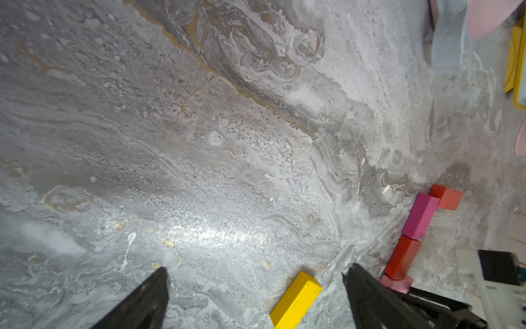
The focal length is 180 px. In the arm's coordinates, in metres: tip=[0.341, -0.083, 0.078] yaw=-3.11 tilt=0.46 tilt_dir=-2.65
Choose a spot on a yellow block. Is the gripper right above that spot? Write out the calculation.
Yellow block: pixel (298, 298)
Where the gripper would land: (227, 214)
Error right in the picture ≈ 0.068 m
Error up in the picture ≈ -0.102 m
Picture right, in the arm's axes = (cos(yaw), sin(yaw)) = (cos(-3.11), sin(-3.11)) = (-1.000, -0.032)
Picture up, in the arm's axes = (-sin(yaw), cos(yaw)) = (0.032, -1.000)
Move = error right * picture right + error up * picture up = 0.068 * (-1.000, -0.032) + (-0.102) * (0.032, -1.000) = (-0.071, 0.100) m
Target = tip + move = (0.341, -0.083) + (-0.071, 0.100) = (0.270, 0.017) m
Distance to move = sqrt((-0.071)^2 + 0.100^2) = 0.123 m
Lined up (within 0.02 m)? 0.123 >= 0.02, so no
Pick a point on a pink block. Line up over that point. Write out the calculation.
Pink block: pixel (426, 203)
Where the gripper would land: (227, 214)
Error right in the picture ≈ 0.268 m
Error up in the picture ≈ -0.037 m (measured parallel to the ground, though from here the point appears above the landing spot)
Picture right, in the arm's axes = (cos(yaw), sin(yaw)) = (cos(-3.11), sin(-3.11)) = (-1.000, -0.032)
Picture up, in the arm's axes = (-sin(yaw), cos(yaw)) = (0.032, -1.000)
Move = error right * picture right + error up * picture up = 0.268 * (-1.000, -0.032) + (-0.037) * (0.032, -1.000) = (-0.269, 0.028) m
Target = tip + move = (0.341, -0.083) + (-0.269, 0.028) = (0.072, -0.055) m
Distance to move = sqrt((-0.269)^2 + 0.028^2) = 0.270 m
Lined up to begin with (within 0.02 m)? 0.270 >= 0.02, so no
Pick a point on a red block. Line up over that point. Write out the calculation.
Red block: pixel (406, 250)
Where the gripper would land: (227, 214)
Error right in the picture ≈ 0.250 m
Error up in the picture ≈ -0.103 m
Picture right, in the arm's axes = (cos(yaw), sin(yaw)) = (cos(-3.11), sin(-3.11)) = (-1.000, -0.032)
Picture up, in the arm's axes = (-sin(yaw), cos(yaw)) = (0.032, -1.000)
Move = error right * picture right + error up * picture up = 0.250 * (-1.000, -0.032) + (-0.103) * (0.032, -1.000) = (-0.253, 0.095) m
Target = tip + move = (0.341, -0.083) + (-0.253, 0.095) = (0.088, 0.012) m
Distance to move = sqrt((-0.253)^2 + 0.095^2) = 0.270 m
Lined up to begin with (within 0.02 m)? 0.270 >= 0.02, so no
